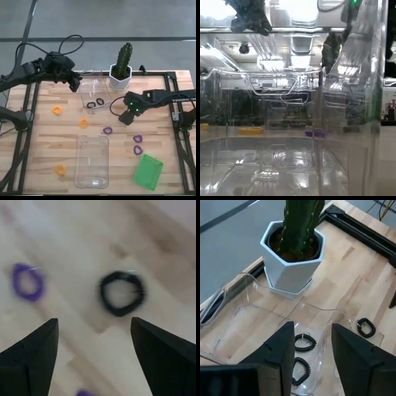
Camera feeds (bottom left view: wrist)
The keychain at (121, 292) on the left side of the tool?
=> No
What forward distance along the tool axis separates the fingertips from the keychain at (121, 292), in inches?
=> 3.7 in
